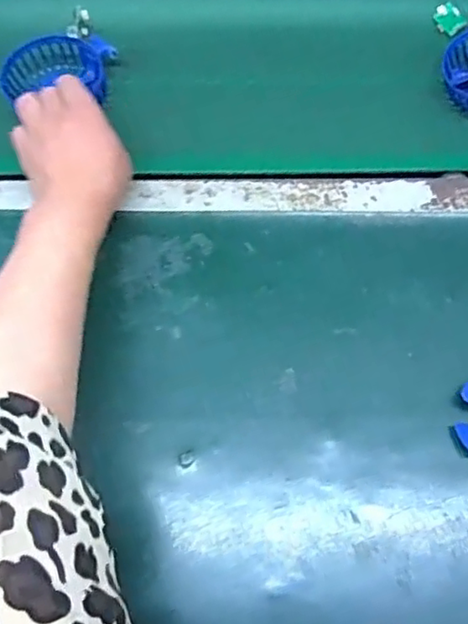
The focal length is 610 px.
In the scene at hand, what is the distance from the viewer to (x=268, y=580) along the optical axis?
0.410 meters

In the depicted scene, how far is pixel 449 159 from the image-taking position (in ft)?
1.987

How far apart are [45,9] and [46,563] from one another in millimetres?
606

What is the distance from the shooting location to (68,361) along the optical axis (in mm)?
386

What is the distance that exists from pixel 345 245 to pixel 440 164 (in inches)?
7.58

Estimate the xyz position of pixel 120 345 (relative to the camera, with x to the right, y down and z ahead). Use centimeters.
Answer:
(-8.6, 2.6, 48.4)

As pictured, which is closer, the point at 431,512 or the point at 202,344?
the point at 431,512

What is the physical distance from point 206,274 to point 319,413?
14.4cm

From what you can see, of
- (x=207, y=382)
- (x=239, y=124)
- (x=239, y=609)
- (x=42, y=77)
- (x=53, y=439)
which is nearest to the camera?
(x=53, y=439)

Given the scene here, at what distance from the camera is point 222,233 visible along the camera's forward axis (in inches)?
20.20

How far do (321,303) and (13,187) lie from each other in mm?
283

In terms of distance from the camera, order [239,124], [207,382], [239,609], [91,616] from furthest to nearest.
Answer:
[239,124], [207,382], [239,609], [91,616]

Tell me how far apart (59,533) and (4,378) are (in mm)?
87

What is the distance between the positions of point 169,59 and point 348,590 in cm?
56.1

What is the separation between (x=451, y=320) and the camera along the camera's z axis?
473 mm

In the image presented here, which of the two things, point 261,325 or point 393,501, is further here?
point 261,325

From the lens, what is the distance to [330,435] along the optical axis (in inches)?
17.53

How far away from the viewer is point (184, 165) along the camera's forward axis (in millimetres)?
669

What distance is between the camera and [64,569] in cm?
28.4

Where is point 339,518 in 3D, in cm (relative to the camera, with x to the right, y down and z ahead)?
(7.4, 14.5, 42.0)

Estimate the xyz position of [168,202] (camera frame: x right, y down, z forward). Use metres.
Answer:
(-0.054, -0.093, 0.531)

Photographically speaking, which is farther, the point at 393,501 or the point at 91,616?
the point at 393,501

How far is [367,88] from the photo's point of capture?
641 millimetres
